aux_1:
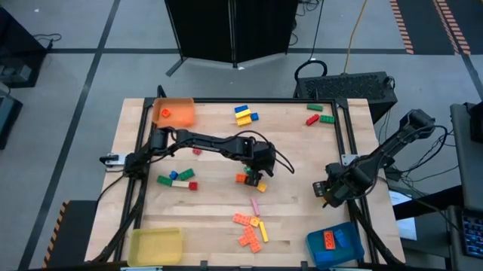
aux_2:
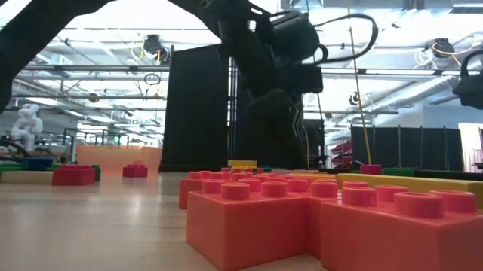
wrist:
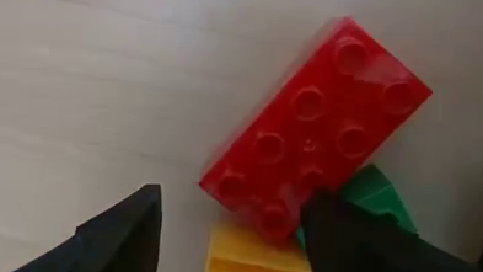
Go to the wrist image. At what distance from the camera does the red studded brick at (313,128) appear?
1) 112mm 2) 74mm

1

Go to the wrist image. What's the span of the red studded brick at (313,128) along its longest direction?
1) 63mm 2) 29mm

1

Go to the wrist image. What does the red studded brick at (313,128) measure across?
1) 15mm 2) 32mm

2

